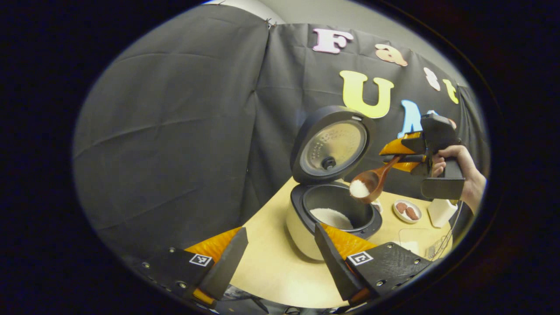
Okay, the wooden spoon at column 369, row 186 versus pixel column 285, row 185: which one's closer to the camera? The wooden spoon at column 369, row 186
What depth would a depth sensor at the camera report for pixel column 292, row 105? About 31.3 inches
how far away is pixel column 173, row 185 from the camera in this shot About 19.3 inches
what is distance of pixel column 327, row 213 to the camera About 15.9 inches
